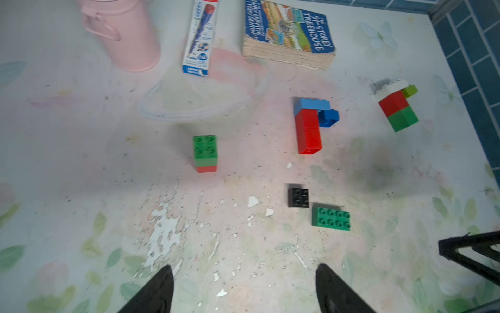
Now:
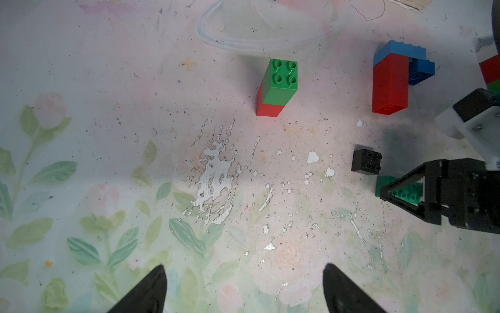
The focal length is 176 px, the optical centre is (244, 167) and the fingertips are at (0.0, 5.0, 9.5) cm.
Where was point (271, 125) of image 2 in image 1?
[212, 179]
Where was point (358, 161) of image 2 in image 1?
[291, 198]
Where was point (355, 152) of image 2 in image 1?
[289, 191]
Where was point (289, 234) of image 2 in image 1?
[239, 277]
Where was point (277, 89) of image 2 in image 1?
[201, 159]
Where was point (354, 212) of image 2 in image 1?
[296, 244]
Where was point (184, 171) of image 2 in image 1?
[133, 235]
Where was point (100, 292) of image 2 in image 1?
out of view
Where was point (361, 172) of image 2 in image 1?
[295, 207]
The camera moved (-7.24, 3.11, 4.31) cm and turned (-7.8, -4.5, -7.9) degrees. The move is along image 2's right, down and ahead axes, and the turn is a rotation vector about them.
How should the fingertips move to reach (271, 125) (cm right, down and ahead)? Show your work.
Match in image 1: (212, 179)
Lens distortion: small
Corrected for the turn = (212, 179) rotated by (7.8, 4.5, 7.9) degrees = (226, 152)
Parallax in x = 226 - 271 = -45 px
Pixels from centre = 226 - 244 = -18 px
Depth = (focal length * move right - pixels from centre * move ahead) / parallax = (176 * (-7.24) - (-18) * 4.31) / (-45) = (-1274.24 - (-77.58)) / (-45) = -1196.66 / (-45) = 26.6 cm
Right of the camera ~ 4.1 cm
Down from the camera ~ -5.8 cm
From the fingertips = (right, down, depth) - fingertips = (4.1, -5.8, 26.6) - (0.0, 5.0, 9.5) = (4.1, -10.8, 17.1) cm
Would the fingertips close on that exact spot? no
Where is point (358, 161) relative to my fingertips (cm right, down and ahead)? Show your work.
Match in image 1: (291, 198)
Lens distortion: small
Corrected for the turn = (291, 198) rotated by (7.8, 4.5, 7.9) degrees = (302, 181)
Parallax in x = 302 - 358 = -56 px
Pixels from centre = 302 - 244 = 58 px
Depth = (focal length * move right - pixels from centre * move ahead) / parallax = (176 * (-7.24) - 58 * 4.31) / (-56) = (-1274.24 - 249.98) / (-56) = -1524.22 / (-56) = 27.2 cm
Right of the camera = (x - centre x) * depth / focal length = (358 - 244) * 27.2 / 176 = 17.6 cm
Down from the camera = (y - centre y) * depth / focal length = (161 - 167) * 27.2 / 176 = -0.9 cm
From the fingertips = (right, down, depth) - fingertips = (17.6, -0.9, 27.2) - (0.0, 5.0, 9.5) = (17.6, -5.9, 17.7) cm
Would the fingertips close on that exact spot? no
